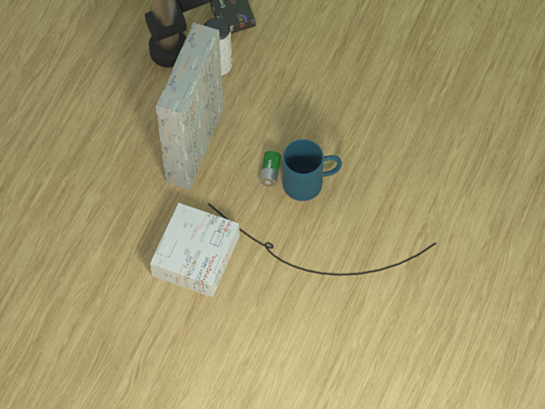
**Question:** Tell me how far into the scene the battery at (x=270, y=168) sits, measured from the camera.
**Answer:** 298cm

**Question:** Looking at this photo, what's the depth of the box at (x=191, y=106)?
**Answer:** 280cm

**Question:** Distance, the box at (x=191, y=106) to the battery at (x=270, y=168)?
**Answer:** 25cm

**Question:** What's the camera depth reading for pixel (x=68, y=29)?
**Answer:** 317cm

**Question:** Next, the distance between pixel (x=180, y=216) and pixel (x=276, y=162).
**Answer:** 22cm

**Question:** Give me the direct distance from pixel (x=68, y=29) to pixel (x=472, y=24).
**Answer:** 82cm

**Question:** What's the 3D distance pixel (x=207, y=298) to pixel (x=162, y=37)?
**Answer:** 53cm

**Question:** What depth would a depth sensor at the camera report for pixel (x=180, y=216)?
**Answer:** 291cm

